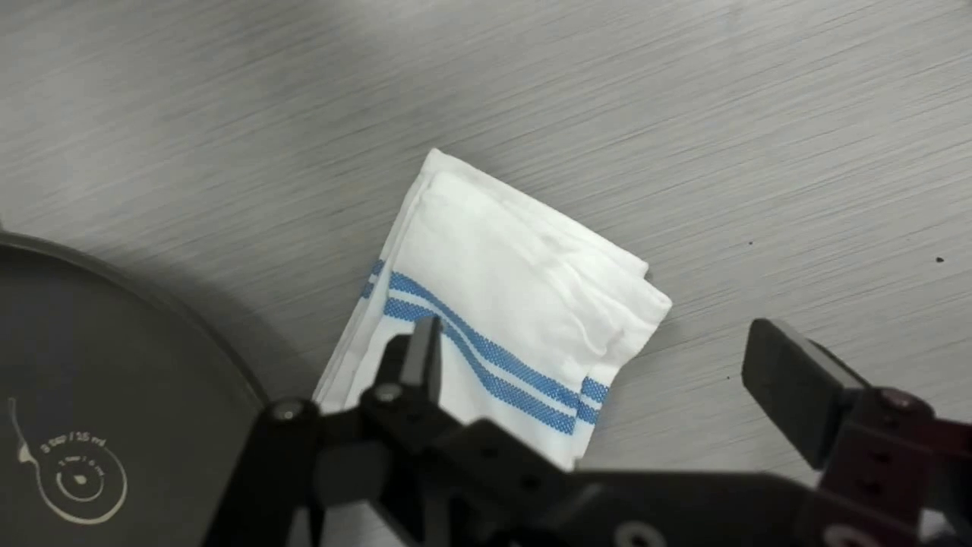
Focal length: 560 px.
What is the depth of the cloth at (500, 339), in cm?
30.4
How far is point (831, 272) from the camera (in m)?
0.299
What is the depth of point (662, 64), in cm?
28.1
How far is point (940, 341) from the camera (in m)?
0.304
